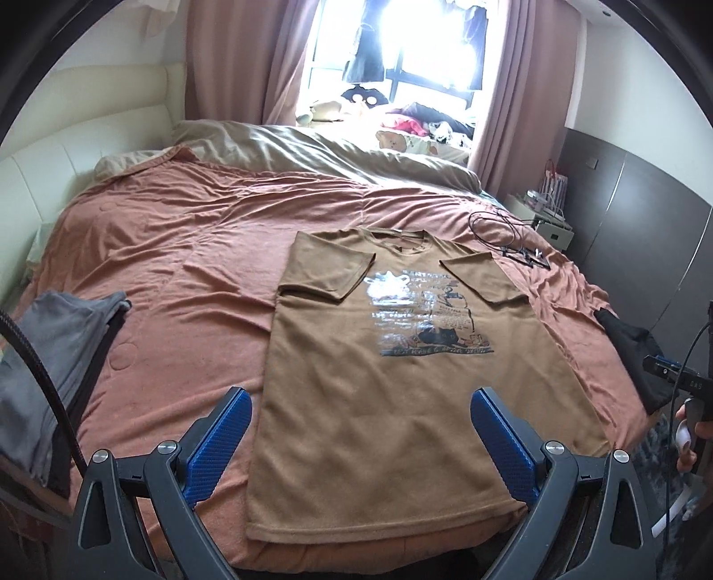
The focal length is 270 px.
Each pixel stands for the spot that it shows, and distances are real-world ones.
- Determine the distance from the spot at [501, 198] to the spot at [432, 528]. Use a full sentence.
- The spot at [501, 198] and the spot at [432, 528] sit about 2.00 m from each other.
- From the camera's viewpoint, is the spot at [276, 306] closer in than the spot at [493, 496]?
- No.
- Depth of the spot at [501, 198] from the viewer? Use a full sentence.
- In camera coordinates, the spot at [501, 198] has a depth of 1.65 m.
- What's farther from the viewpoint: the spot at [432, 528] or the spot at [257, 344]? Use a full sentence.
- Looking at the spot at [432, 528] and the spot at [257, 344], the one further back is the spot at [257, 344].
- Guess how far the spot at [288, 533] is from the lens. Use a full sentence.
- The distance from the camera to the spot at [288, 533] is 0.18 m.
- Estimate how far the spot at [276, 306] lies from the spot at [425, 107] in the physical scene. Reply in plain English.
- Straight-line distance, the spot at [425, 107] to the spot at [276, 306]: 1.86 m.
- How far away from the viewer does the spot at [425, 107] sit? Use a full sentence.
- The distance from the camera to the spot at [425, 107] is 1.49 m.
